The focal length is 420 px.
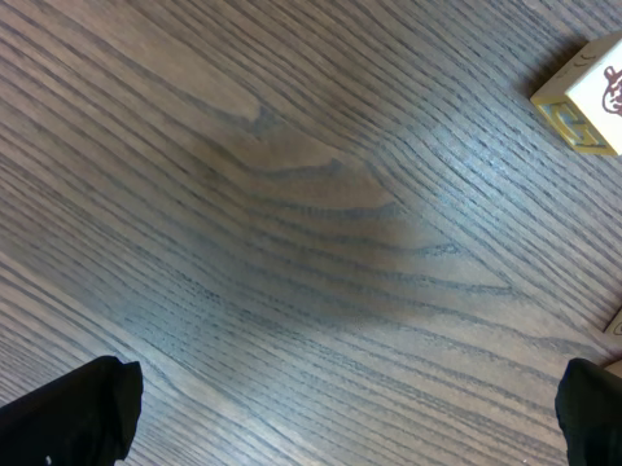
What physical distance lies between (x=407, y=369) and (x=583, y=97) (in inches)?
5.24

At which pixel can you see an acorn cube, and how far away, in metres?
[618, 89], 0.133 metres

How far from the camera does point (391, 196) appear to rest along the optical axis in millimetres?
178

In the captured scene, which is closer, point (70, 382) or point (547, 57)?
point (70, 382)

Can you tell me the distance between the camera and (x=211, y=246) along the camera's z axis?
18.9 cm

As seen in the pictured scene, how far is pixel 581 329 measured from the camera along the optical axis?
184 mm

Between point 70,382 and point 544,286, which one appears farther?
point 544,286

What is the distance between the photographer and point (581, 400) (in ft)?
0.270

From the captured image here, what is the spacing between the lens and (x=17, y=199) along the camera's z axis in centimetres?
19.1

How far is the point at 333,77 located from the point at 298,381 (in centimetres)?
13.8

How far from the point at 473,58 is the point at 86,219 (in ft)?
0.582

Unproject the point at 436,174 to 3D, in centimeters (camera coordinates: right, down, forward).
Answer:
(5.3, -2.5, 17.4)

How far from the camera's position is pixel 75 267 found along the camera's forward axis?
0.196 m

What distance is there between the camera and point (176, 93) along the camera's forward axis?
6.90 inches

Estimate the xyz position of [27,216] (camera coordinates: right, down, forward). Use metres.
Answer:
(-0.125, -0.007, 0.192)

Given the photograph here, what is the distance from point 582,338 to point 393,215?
4.15 inches

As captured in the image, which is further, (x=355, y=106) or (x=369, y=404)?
(x=369, y=404)

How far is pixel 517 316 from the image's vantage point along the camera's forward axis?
0.607 ft
